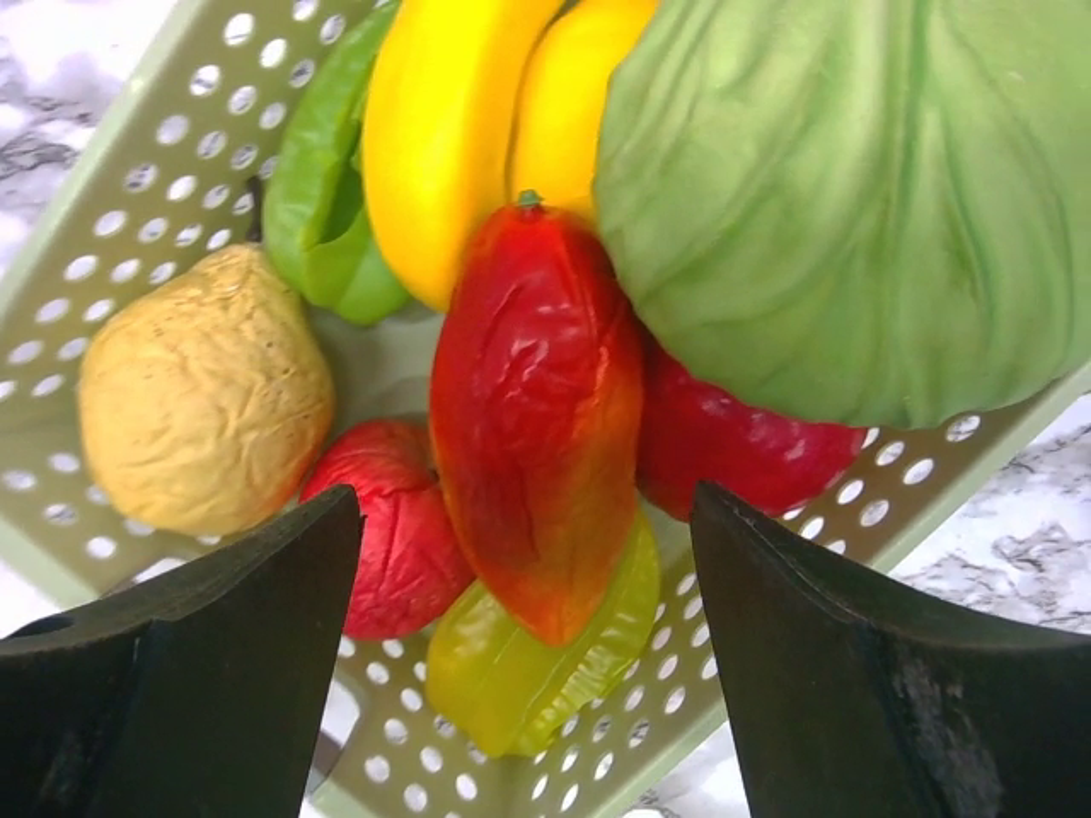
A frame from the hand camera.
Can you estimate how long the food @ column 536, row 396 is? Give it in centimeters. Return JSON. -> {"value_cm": 10.5}
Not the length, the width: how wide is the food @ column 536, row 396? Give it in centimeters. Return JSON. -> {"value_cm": 5.0}
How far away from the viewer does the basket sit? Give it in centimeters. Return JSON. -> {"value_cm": 17.6}
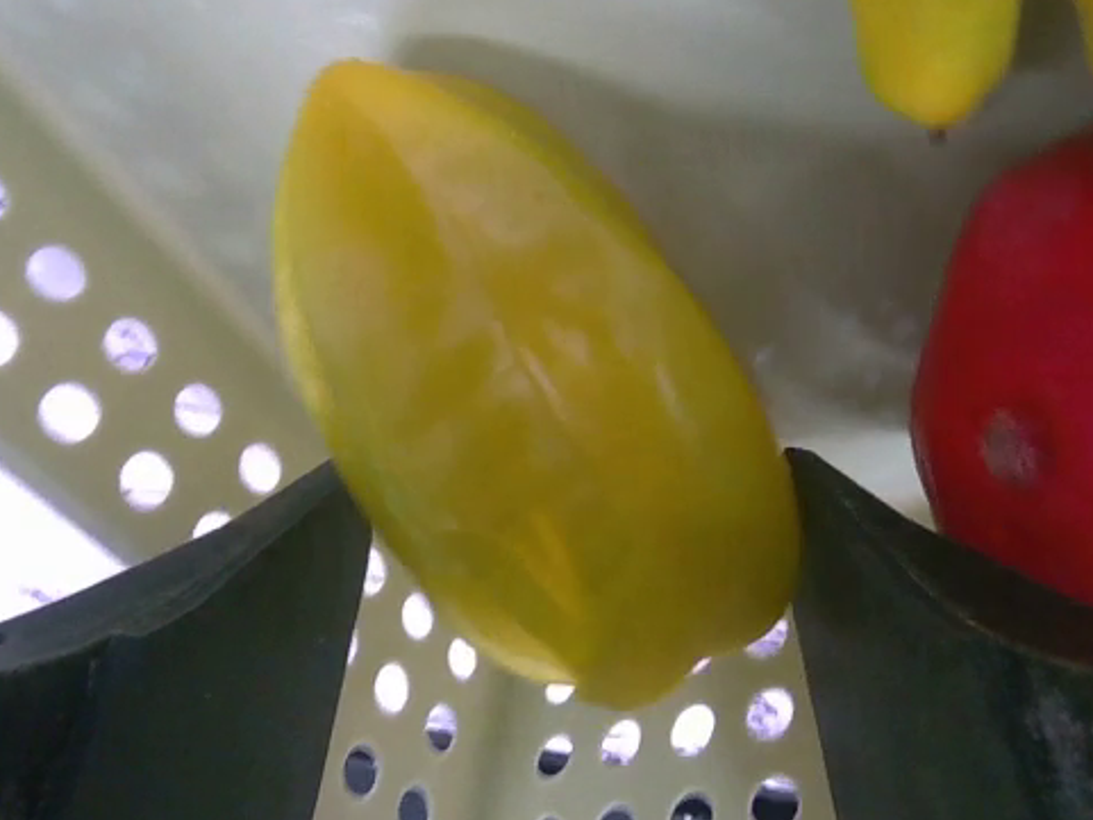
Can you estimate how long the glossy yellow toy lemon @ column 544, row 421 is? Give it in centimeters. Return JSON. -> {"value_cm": 8.4}
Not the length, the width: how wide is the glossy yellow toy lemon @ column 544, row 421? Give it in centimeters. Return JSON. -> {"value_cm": 4.9}
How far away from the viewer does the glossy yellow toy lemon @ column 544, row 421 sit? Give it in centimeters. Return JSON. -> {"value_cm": 9.8}
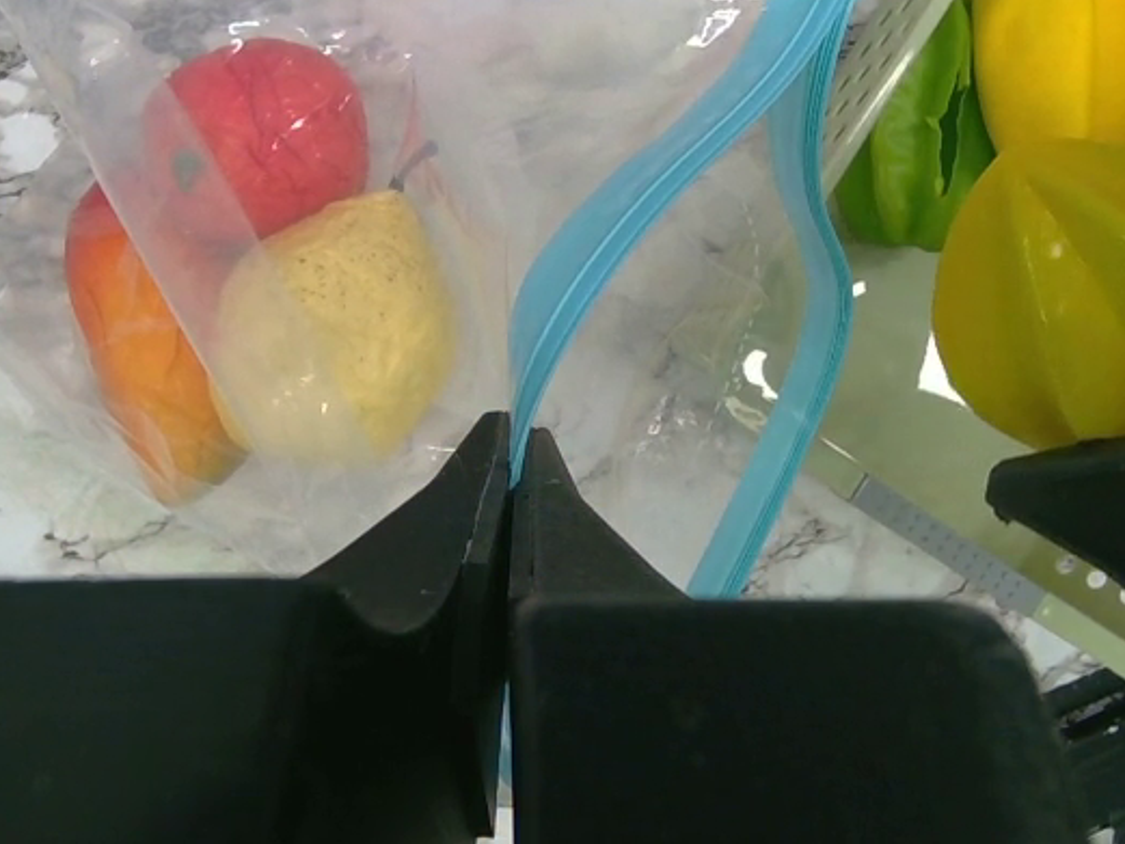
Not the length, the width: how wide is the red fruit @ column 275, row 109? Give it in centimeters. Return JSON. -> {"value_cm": 6.8}
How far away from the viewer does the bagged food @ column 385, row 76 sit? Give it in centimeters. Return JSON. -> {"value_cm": 31.8}
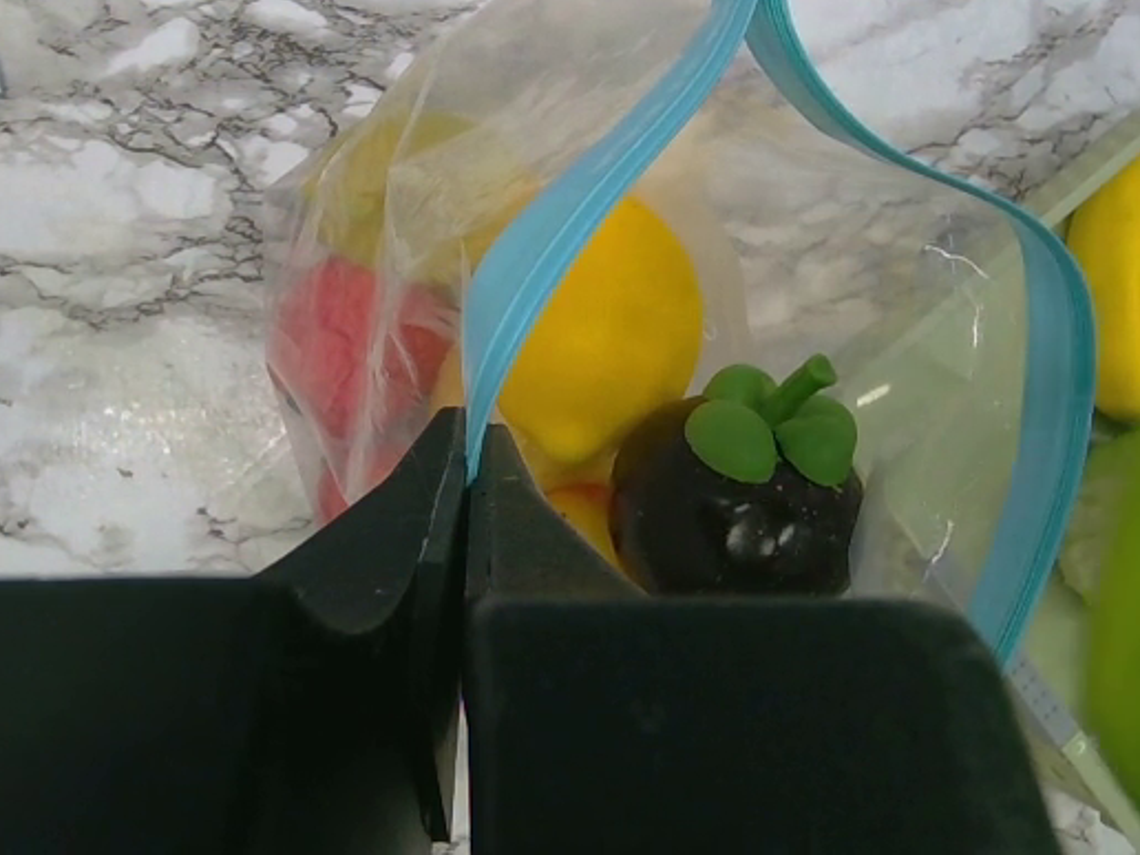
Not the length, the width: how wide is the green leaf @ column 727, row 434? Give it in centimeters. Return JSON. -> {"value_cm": 2.3}
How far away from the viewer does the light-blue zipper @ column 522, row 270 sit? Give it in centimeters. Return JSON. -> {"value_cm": 12.5}
